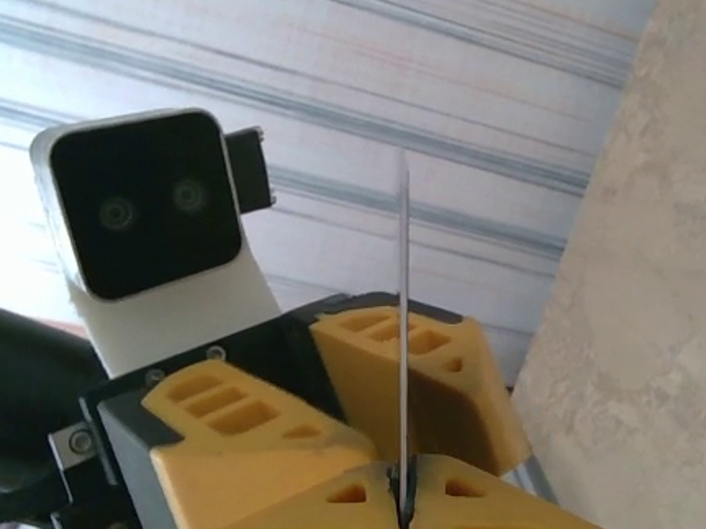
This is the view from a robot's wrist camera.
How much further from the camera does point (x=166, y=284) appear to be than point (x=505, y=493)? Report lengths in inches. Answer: 3.9 in
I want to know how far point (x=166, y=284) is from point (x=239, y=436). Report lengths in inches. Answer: 3.0 in
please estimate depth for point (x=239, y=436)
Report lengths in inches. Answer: 4.4 in
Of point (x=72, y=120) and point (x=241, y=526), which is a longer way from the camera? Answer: Point (x=72, y=120)
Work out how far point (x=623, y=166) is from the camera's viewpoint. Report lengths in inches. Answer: 21.2 in
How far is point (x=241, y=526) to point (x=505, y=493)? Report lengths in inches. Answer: 1.2 in
